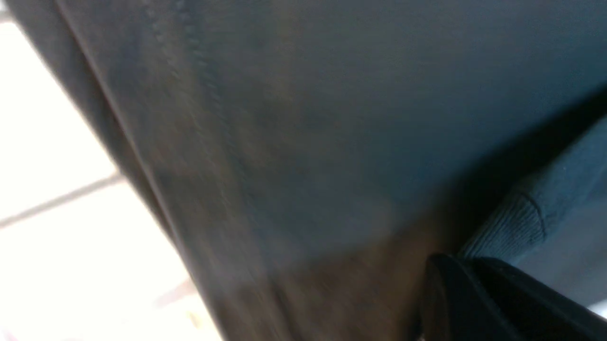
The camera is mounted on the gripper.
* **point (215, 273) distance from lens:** 5.3 in
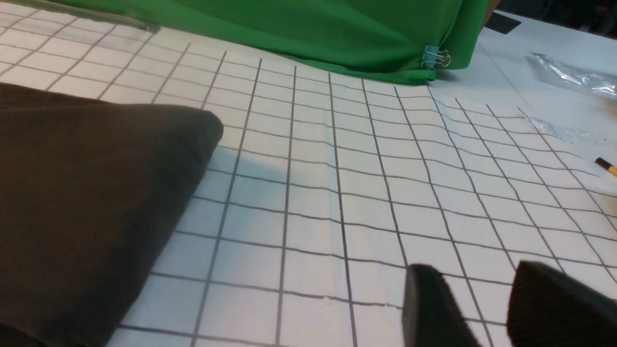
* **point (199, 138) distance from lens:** 13.2 in
